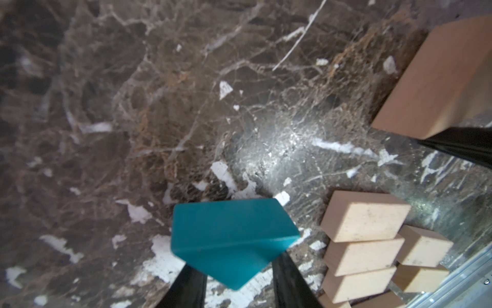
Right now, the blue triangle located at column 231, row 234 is 3.0 centimeters from the gripper tips.
